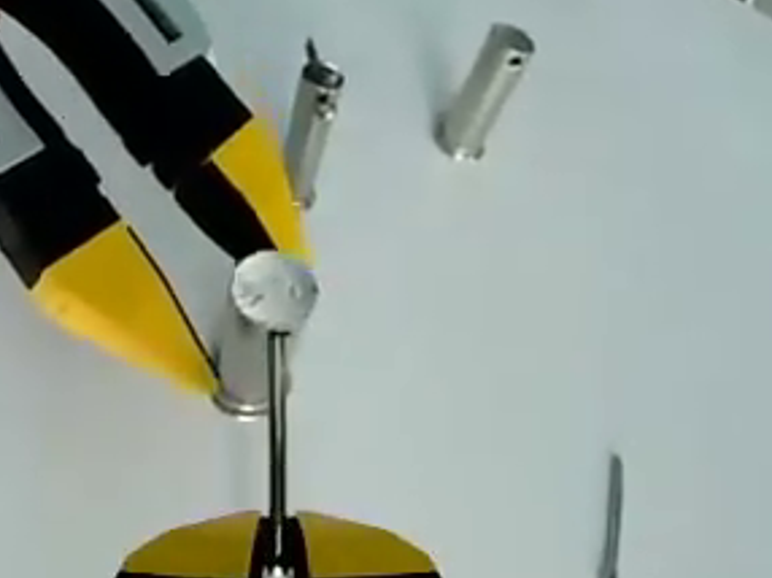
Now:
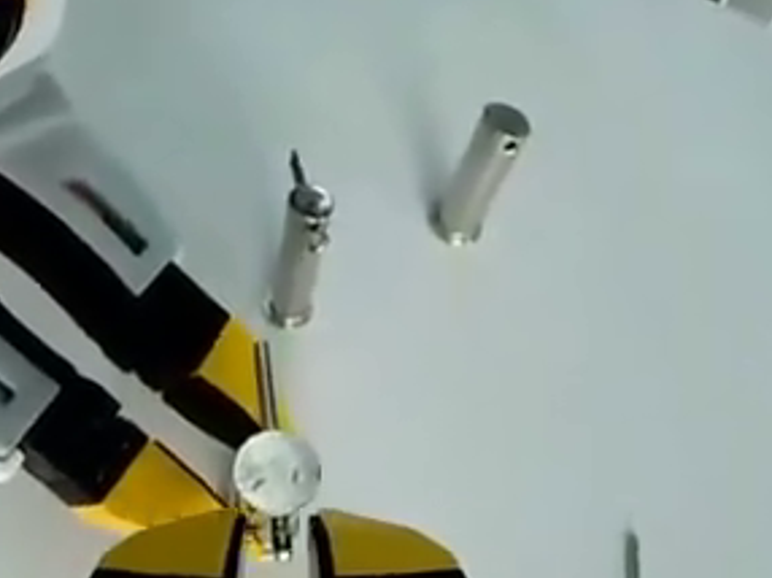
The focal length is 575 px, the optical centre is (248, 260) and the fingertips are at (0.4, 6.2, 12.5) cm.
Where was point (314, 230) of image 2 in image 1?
[324, 101]
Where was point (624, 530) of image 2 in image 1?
[608, 450]
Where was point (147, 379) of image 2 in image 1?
[160, 174]
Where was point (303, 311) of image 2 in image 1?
[307, 198]
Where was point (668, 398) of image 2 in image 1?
[655, 333]
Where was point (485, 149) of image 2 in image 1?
[490, 65]
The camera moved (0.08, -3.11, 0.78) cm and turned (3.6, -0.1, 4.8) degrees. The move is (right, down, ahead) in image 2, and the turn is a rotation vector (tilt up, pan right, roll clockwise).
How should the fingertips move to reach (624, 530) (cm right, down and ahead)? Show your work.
Match in image 1: (608, 450)
Lens distortion: too large to triangulate
Depth by eye ≈ 16.7 cm
Right of the camera ≈ 14.4 cm
Down from the camera ≈ 10.3 cm
From the fingertips = (right, down, depth) - fingertips = (14.4, 10.3, 16.7) - (0.4, 6.2, 12.5) = (14.0, 4.1, 4.2) cm
If I closed now, would that point be between the fingertips? no
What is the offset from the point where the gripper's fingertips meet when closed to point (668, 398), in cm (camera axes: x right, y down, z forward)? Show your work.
Match in image 1: (655, 333)
Lens distortion: too large to triangulate
Depth by eye ≈ 20.0 cm
Right of the camera ≈ 18.6 cm
Down from the camera ≈ 6.1 cm
From the fingertips = (right, down, depth) - fingertips = (18.6, 6.1, 20.0) - (0.4, 6.2, 12.5) = (18.2, -0.1, 7.5) cm
If I closed now, would that point be between the fingertips? no
